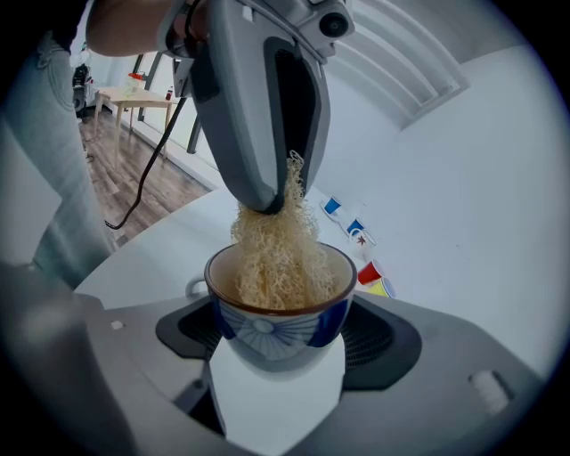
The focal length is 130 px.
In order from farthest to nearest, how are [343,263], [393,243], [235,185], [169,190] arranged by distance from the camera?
[169,190] > [393,243] > [343,263] > [235,185]

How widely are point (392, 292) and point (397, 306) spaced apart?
39.3 cm

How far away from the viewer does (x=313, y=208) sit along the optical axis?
622mm

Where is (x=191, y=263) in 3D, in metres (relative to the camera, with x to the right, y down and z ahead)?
(-0.148, 0.064, 0.182)

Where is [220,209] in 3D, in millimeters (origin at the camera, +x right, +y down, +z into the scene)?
(-151, -32, 297)

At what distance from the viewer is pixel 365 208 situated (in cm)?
77.7

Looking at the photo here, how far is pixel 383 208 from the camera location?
62.4 centimetres

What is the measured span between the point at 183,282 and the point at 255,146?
0.693ft

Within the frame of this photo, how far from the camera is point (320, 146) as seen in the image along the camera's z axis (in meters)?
0.07

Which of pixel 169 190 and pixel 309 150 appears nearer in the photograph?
pixel 309 150

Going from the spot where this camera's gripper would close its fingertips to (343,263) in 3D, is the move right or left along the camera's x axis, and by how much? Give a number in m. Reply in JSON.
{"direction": "right", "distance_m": 0.048}

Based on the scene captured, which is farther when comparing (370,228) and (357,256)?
(370,228)

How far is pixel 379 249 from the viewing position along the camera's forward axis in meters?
0.50

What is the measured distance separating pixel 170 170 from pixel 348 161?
76.75 inches

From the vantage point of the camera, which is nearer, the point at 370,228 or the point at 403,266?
the point at 403,266

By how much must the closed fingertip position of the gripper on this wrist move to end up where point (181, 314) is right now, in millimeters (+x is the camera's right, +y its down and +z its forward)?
(-48, -4, -54)

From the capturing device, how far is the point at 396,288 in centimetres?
33.8

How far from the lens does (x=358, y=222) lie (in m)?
0.62

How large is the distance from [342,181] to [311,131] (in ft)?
4.06

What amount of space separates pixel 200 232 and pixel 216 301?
209 mm

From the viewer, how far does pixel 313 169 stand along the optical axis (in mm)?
71

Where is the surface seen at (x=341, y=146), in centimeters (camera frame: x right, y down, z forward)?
(49.1, -65.9, 100.4)

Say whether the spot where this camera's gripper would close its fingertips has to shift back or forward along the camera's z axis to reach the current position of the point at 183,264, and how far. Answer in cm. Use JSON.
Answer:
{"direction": "forward", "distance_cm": 6.8}

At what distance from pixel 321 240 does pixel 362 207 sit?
560mm

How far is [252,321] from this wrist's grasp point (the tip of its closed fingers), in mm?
54

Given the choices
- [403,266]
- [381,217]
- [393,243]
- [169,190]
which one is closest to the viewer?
[403,266]

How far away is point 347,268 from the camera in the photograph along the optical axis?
81 mm
